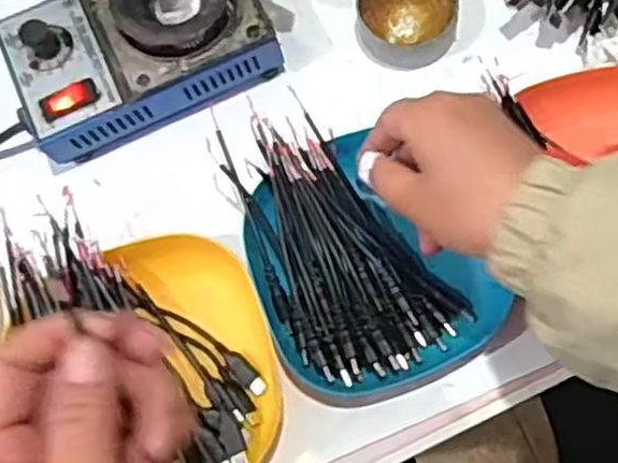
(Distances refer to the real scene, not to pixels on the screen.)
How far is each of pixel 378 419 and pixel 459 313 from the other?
0.073m

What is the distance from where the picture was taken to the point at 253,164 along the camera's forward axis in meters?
0.445

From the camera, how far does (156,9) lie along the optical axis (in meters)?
0.476

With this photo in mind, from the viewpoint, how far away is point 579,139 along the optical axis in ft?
1.492

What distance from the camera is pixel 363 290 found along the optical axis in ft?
1.440

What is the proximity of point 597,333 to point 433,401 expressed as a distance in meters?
0.152

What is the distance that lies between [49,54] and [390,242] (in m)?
0.230

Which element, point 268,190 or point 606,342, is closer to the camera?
point 606,342

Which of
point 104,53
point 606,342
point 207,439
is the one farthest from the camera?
point 104,53

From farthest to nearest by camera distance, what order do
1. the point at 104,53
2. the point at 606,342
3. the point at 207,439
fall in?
the point at 104,53 > the point at 207,439 > the point at 606,342

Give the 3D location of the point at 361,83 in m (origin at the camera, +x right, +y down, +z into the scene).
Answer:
(0.034, -0.095, 0.494)

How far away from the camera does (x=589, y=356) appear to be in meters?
0.322

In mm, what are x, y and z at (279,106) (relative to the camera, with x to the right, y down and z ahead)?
(-16, -71, 449)

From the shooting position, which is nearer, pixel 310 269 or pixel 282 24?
pixel 310 269

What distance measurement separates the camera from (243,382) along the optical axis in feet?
1.460

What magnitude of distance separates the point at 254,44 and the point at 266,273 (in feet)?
0.447

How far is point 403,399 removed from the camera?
44.1 cm

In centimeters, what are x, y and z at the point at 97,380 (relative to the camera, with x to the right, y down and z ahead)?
(-7.2, 5.1, 29.0)

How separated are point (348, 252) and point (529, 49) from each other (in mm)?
180

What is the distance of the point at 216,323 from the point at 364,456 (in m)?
0.110

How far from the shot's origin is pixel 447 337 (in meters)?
0.432

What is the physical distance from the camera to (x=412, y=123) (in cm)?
36.7

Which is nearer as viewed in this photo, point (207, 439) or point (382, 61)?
point (207, 439)
